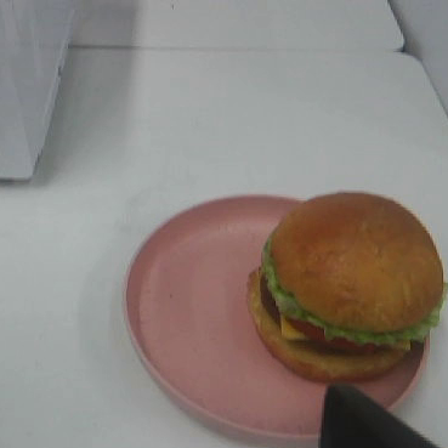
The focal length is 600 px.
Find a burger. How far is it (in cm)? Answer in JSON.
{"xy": [349, 288], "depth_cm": 35.5}
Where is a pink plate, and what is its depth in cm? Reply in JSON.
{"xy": [194, 339], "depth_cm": 43.5}
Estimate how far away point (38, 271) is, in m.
0.484
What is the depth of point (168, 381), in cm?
41.1
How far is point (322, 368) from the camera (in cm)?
39.5
